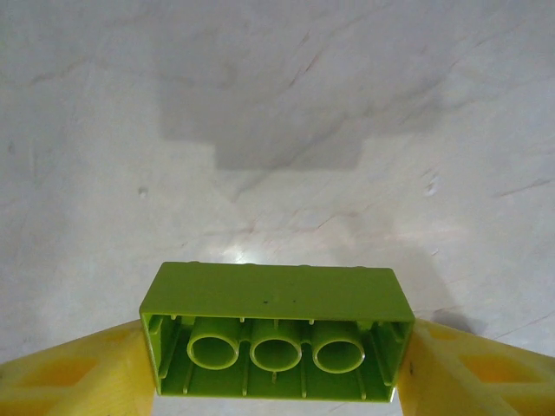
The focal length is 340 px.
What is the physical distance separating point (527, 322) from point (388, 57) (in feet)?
0.54

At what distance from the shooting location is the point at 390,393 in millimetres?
88

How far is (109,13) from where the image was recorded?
137 millimetres

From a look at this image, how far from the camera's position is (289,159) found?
157 mm

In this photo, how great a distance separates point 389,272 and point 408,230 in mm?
84

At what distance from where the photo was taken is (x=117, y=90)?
0.15m

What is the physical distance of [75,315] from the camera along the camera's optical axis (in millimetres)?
181

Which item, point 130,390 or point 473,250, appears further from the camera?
point 473,250

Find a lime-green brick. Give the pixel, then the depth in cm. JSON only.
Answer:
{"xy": [276, 303], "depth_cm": 8.2}

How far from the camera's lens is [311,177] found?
0.523ft

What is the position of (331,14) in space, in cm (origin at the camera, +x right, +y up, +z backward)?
(2.4, 8.0, -13.8)

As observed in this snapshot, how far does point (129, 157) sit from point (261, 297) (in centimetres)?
10.5

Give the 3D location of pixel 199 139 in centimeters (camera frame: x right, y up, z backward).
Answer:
(-3.3, 3.1, -15.3)

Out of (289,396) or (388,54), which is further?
(388,54)

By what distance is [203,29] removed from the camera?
0.457 feet

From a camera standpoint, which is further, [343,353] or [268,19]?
[268,19]

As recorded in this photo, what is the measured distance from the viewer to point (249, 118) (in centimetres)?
15.1

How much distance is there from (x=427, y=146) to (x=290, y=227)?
0.07 m
